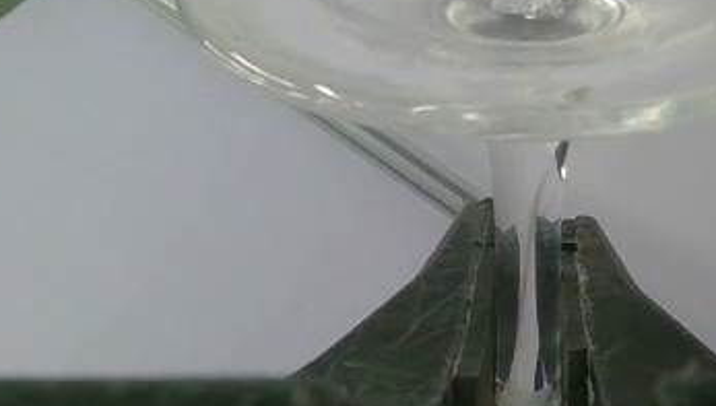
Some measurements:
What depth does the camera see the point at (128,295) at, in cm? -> 80.1 centimetres.
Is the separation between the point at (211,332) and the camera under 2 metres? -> Yes.
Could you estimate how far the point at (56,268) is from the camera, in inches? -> 31.5 inches.
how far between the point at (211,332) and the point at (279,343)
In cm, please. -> 5.7 centimetres.
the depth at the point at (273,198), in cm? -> 85.5 centimetres.
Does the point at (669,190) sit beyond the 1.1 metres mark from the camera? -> No.
